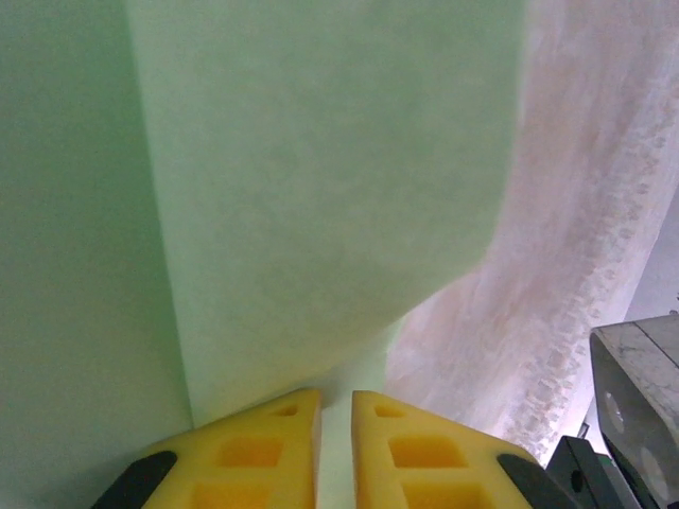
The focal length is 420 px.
Q: Give me the direct distance from point (281, 403) to point (177, 320). I need it in cm. Roughly is fine. Leave out the unit.
A: 3
Q: Give me the direct distance from point (606, 440) to point (40, 123). I need it in cm. Roughly is fine. Leave out the unit.
A: 15
Q: Give me the direct distance from point (233, 278) to point (259, 431). I need it in cm. Roughly is fine. Leave out the unit.
A: 3
Q: Work out how far point (281, 403) is from the camera's viewpoint. I need it in cm. Roughly is fine. Leave out the unit.
A: 8
Q: Which is the more faraway one, point (218, 274) or point (40, 123)?
A: point (218, 274)
Q: Tell me which of point (177, 320) and point (606, 440) is more distant from the lens.
A: point (606, 440)
